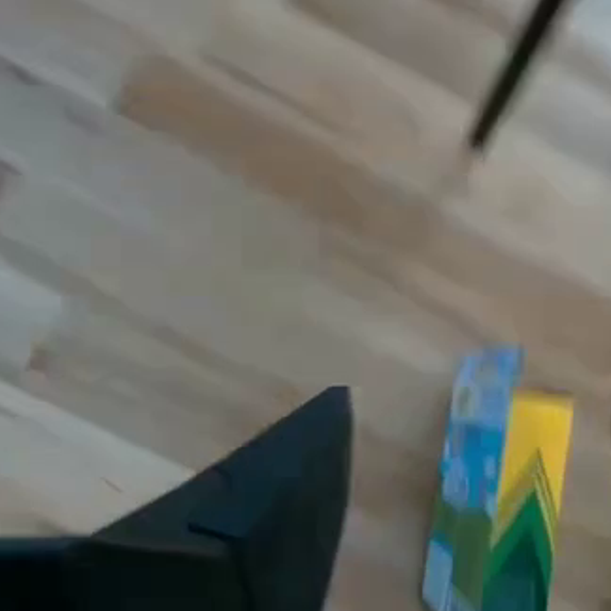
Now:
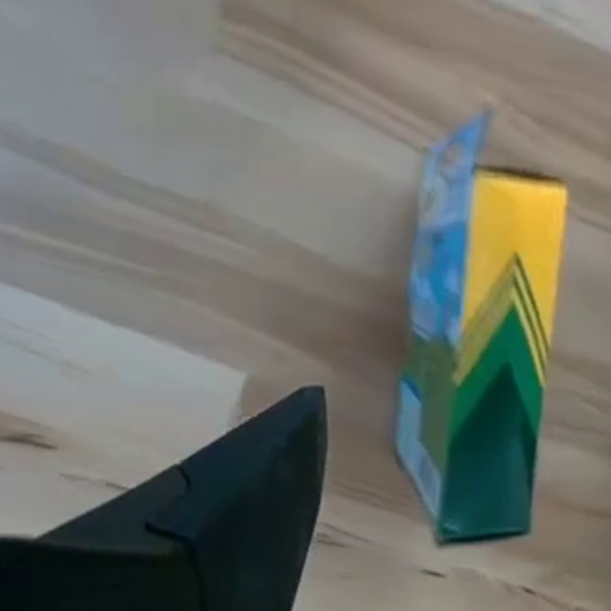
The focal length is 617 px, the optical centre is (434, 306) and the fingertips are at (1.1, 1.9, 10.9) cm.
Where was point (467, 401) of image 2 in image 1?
[499, 558]
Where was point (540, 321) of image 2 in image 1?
[552, 499]
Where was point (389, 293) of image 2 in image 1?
[421, 461]
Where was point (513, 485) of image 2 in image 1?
out of view
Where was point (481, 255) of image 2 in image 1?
[513, 451]
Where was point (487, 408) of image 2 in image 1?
[513, 567]
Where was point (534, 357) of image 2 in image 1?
[548, 528]
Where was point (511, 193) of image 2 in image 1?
[537, 405]
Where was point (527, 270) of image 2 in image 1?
[544, 461]
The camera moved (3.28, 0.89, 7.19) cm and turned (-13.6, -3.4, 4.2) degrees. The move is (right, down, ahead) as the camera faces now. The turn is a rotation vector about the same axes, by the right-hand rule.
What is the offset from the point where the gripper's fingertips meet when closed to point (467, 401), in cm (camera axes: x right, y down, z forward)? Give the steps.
In image 1: (499, 558)
Lens distortion: small
Without the rotation = (499, 558) rotated by (13.6, 3.4, -4.2) degrees = (543, 395)
Parallax in x = 543 - 467 = 76 px
Pixels from centre = 543 - 434 = 109 px
Depth = (focal length · move right - pixels from centre · move ahead) / parallax = (617 · 3.28 - 109 · 7.19) / 76 = (2023.76 - 783.71) / 76 = 1240.05 / 76 = 16.3 cm
Right of the camera = (x - centre x) · depth / focal length = (467 - 434) · 16.3 / 617 = 0.9 cm
Down from the camera = (y - centre y) · depth / focal length = (401 - 306) · 16.3 / 617 = 2.5 cm
Offset = (right, down, depth) - fingertips = (0.9, 2.5, 16.3) - (1.1, 1.9, 10.9) = (-0.2, 0.6, 5.4) cm
Would closing now pinch that exact spot? no
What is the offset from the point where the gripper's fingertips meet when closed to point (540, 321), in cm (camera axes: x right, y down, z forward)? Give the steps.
In image 1: (552, 499)
Lens distortion: small
Without the rotation = (552, 499) rotated by (13.6, 3.4, -4.2) degrees = (593, 338)
Parallax in x = 593 - 540 = 53 px
Pixels from centre = 593 - 434 = 159 px
Depth = (focal length · move right - pixels from centre · move ahead) / parallax = (617 · 3.28 - 159 · 7.19) / 53 = (2023.76 - 1143.21) / 53 = 880.55 / 53 = 16.6 cm
Right of the camera = (x - centre x) · depth / focal length = (540 - 434) · 16.6 / 617 = 2.9 cm
Down from the camera = (y - centre y) · depth / focal length = (321 - 306) · 16.6 / 617 = 0.4 cm
Offset = (right, down, depth) - fingertips = (2.9, 0.4, 16.6) - (1.1, 1.9, 10.9) = (1.8, -1.5, 5.7) cm
Would closing now pinch that exact spot? no
